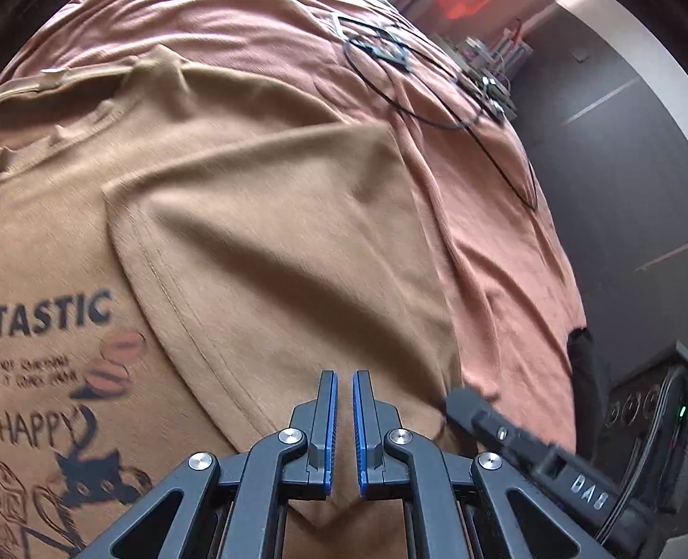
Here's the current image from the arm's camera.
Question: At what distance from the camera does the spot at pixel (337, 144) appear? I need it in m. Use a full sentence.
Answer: The range from the camera to the spot at pixel (337, 144) is 0.178m.

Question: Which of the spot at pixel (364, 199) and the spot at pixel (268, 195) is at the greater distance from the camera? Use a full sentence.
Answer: When the spot at pixel (364, 199) and the spot at pixel (268, 195) are compared by camera distance, the farther is the spot at pixel (364, 199).

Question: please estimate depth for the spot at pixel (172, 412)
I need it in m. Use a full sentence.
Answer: The depth at the spot at pixel (172, 412) is 0.093m.

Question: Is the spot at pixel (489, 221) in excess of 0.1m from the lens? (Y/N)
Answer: Y

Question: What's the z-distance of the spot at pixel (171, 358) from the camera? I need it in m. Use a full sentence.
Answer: The distance from the camera to the spot at pixel (171, 358) comes out to 0.102m.

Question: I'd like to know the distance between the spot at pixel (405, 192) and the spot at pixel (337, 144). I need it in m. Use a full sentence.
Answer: The distance of the spot at pixel (405, 192) from the spot at pixel (337, 144) is about 0.058m.

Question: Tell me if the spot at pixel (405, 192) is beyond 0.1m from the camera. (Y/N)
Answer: Y

